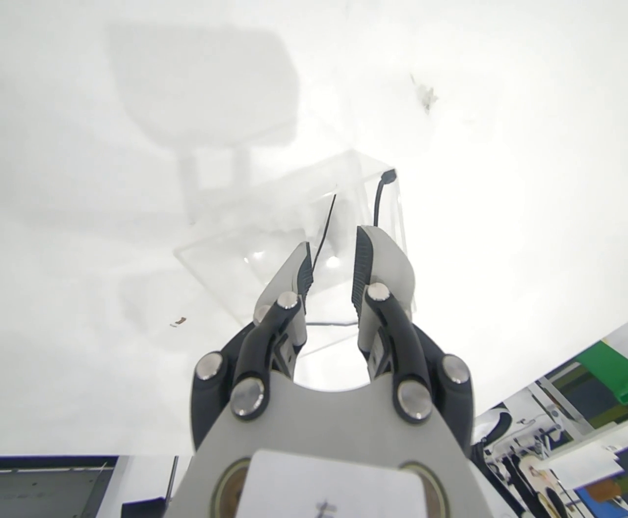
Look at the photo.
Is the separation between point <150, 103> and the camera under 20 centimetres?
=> Yes.
